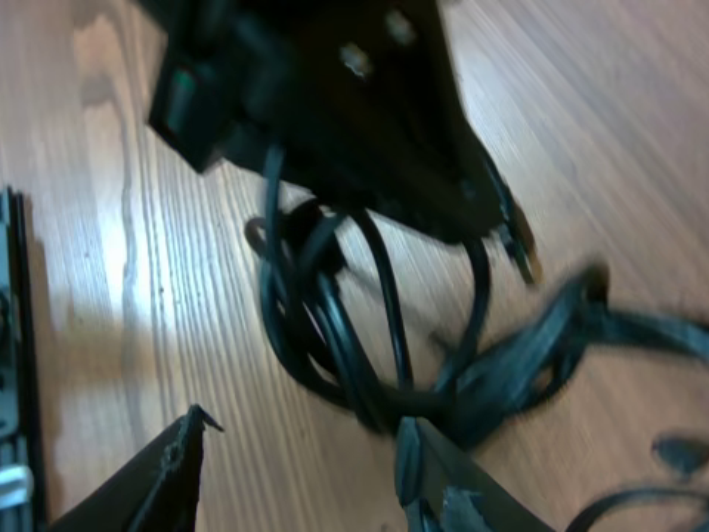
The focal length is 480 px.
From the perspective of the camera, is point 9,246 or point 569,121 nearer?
point 569,121

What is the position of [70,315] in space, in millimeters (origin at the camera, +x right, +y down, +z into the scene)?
(-254, 44, 403)

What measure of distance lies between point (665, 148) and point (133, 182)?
0.429 meters

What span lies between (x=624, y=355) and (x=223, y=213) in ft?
1.012

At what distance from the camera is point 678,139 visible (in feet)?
1.140

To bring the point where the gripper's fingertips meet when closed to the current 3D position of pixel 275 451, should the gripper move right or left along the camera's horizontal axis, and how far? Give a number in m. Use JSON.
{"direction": "left", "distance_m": 0.046}

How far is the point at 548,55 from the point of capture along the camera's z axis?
0.387 meters

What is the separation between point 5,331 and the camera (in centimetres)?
37.6

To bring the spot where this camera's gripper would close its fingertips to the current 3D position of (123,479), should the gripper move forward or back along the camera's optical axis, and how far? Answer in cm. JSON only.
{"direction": "back", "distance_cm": 3.2}

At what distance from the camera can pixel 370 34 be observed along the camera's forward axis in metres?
0.124

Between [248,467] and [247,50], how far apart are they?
0.300 meters

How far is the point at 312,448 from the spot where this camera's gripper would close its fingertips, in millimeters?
253

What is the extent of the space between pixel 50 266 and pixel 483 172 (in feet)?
1.403

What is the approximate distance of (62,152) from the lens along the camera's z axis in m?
0.466

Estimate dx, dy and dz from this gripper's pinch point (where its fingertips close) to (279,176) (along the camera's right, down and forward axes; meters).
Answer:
(-0.012, -0.060, 0.042)

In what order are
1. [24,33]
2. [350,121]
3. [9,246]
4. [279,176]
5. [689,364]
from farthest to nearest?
1. [24,33]
2. [9,246]
3. [689,364]
4. [279,176]
5. [350,121]

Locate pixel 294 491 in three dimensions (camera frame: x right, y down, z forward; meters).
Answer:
(-0.041, 0.153, 0.323)

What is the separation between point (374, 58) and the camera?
0.412ft

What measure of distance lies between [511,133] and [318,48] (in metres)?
0.295

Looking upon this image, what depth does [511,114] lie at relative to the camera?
0.378 m

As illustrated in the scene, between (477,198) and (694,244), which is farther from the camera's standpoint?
(694,244)

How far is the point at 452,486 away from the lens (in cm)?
6.8

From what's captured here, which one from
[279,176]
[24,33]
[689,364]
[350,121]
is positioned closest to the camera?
[350,121]

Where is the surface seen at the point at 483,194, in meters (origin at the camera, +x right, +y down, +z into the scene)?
(0.038, -0.021, 0.147)

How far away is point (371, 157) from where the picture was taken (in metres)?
0.123

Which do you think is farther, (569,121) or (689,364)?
(569,121)

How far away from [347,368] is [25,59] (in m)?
0.617
